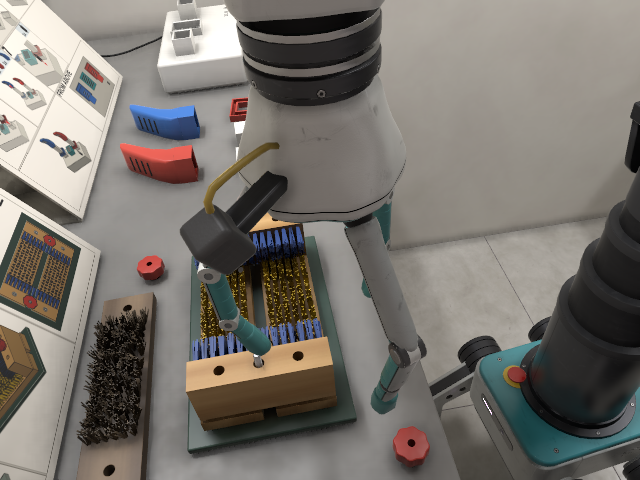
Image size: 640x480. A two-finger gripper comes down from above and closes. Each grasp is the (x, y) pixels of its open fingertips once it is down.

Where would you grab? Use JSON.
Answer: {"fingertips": [[380, 444], [441, 458]]}

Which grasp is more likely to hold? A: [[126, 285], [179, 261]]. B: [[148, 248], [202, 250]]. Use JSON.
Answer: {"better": "A", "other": "misses"}

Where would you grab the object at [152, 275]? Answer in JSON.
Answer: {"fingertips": [[131, 281], [173, 263]]}

